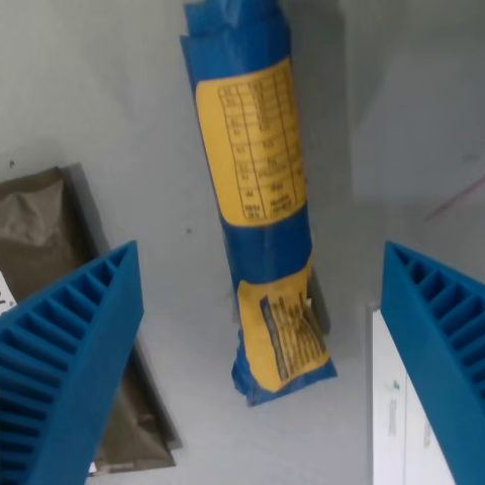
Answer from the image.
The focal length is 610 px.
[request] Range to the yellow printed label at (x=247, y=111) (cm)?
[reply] 18.7cm
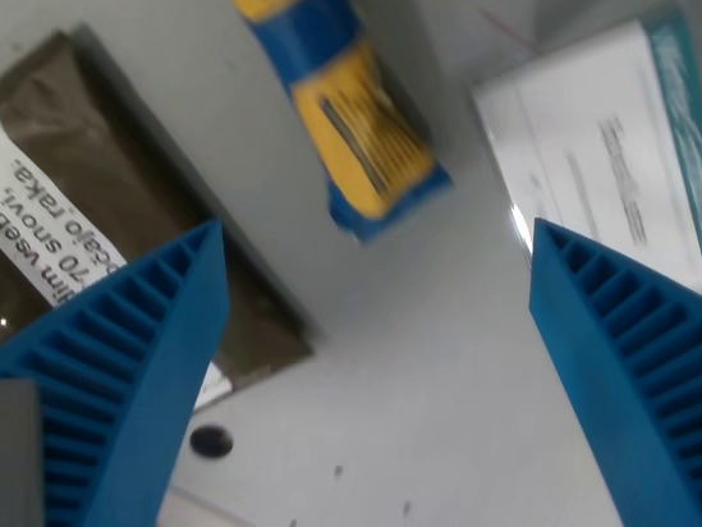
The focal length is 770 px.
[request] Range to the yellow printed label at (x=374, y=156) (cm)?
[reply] 24.1cm
